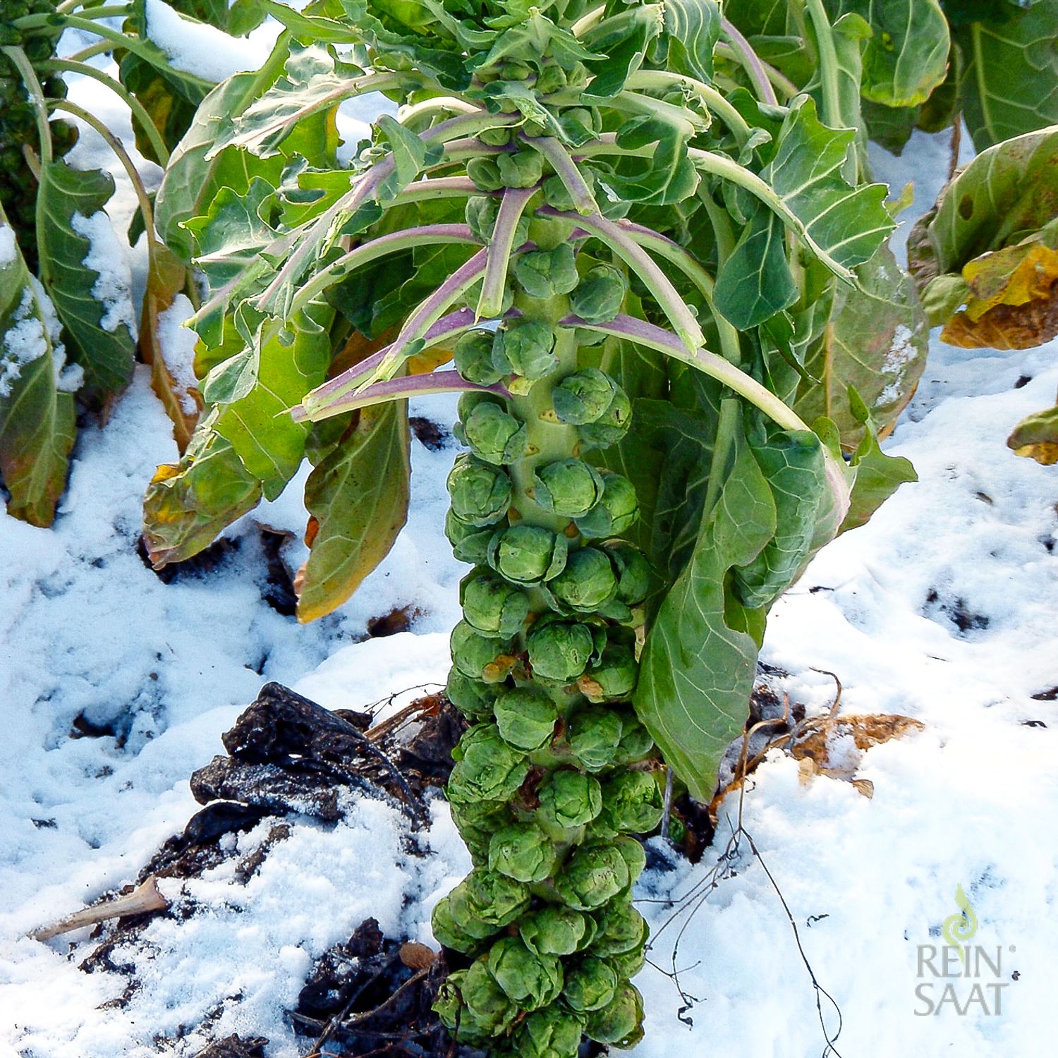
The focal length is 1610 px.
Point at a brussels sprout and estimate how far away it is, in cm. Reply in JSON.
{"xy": [487, 901], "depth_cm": 74.9}
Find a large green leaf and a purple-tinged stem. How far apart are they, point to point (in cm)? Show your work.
Large green leaf: pixel (707, 634), depth ≈ 71.4 cm
Purple-tinged stem: pixel (725, 377), depth ≈ 68.0 cm
Offset in the image plane ≈ 11.1 cm
Depth offset = 71.4 - 68.0 = 3.4 cm
Straight-line distance = √(offset in the image plane² + depth offset²) = √(11.1² + 3.4²) = 11.6 cm
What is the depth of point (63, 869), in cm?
97.5
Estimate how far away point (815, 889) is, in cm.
85.7
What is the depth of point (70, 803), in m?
1.039
